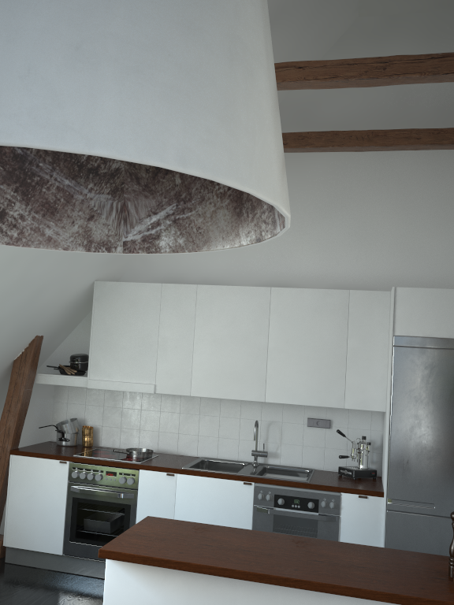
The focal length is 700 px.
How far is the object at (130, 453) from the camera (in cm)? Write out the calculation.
Edges: (114, 452), (154, 452)
Actual span ≈ 33.0 cm
Apparent span = 154 - 114 = 40 px
Distance from the camera = focal length * actual span / apparent span = 700 * 33.0 / 40 = 577.5 cm
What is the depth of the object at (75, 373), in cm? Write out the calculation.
Edges: (54, 369), (86, 375)
Actual span ≈ 29.2 cm
Apparent span = sqrt((86 - 54)^2 + (375 - 369)^2) = 33 px
Distance from the camera = focal length * actual span / apparent span = 700 * 29.2 / 33 = 619.4 cm
